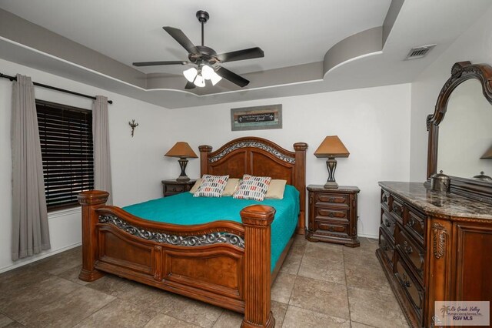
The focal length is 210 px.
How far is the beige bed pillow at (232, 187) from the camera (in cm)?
334.3
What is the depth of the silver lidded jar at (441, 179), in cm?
183.8
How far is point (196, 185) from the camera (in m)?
3.534
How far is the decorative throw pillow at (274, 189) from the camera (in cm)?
302.1
